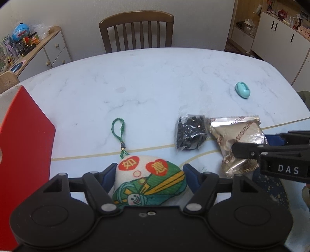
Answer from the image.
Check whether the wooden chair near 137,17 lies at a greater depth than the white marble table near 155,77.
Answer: Yes.
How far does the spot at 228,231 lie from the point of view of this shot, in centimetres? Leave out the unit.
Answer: 4.0
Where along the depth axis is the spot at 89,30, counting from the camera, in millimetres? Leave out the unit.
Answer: 740
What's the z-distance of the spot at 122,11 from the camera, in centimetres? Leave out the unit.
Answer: 68.2
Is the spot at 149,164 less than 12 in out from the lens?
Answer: Yes.
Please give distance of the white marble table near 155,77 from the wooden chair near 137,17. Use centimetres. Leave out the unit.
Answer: 69.0
